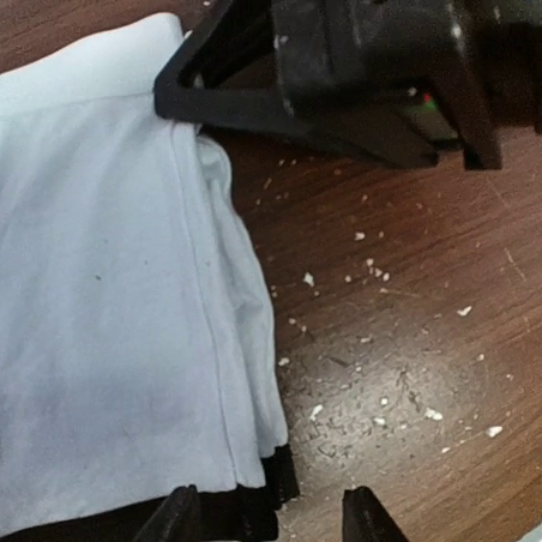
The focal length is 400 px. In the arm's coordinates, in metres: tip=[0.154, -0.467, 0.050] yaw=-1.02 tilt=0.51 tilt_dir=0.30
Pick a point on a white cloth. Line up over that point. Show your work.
White cloth: pixel (72, 324)
Spot straight below the gripper: (260, 472)
Gap right in the picture ≈ -0.060 m
Gap up in the picture ≈ 0.045 m
Picture right, in the arm's axes = (cos(yaw), sin(yaw)) = (cos(-1.02), sin(-1.02)) = (0.523, -0.852)
Picture up, in the arm's axes = (-sin(yaw), cos(yaw)) = (0.852, 0.523)
Move = gap right · picture right + gap up · picture up = -0.060 · (0.523, -0.852) + 0.045 · (0.852, 0.523) = (0.007, 0.075) m
Target = tip + move = (0.154, -0.467) + (0.007, 0.075) = (0.161, -0.392) m
Length of the move = √(0.007² + 0.075²) = 0.075 m
Already lined up (within 0.02 m)? 0.075 ≥ 0.02, so no
